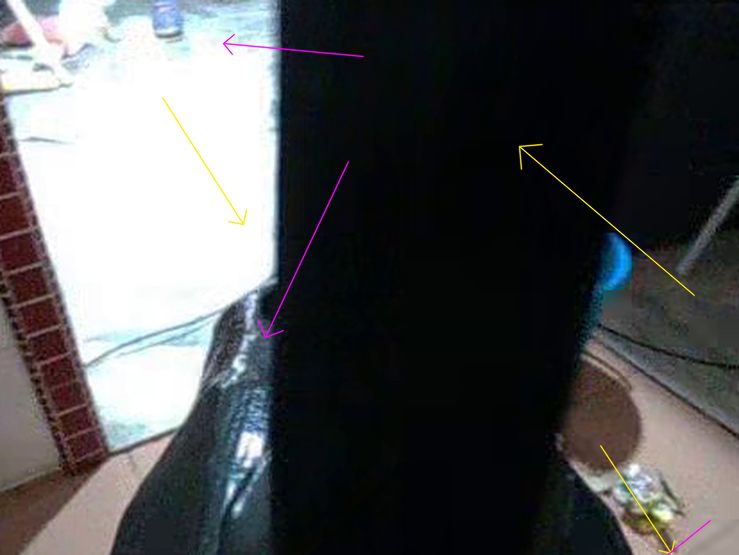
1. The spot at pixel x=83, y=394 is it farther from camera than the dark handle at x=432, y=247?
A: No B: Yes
B
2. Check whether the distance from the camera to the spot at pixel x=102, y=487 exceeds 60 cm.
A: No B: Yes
B
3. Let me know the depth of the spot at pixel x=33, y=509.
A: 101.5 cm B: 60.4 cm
A
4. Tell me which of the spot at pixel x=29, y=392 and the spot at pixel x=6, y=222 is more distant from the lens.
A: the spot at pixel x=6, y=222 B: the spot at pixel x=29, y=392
B
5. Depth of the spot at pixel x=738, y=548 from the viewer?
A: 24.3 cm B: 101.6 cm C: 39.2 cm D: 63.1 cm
B
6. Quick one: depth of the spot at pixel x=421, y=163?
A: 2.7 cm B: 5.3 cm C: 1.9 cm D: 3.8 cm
B
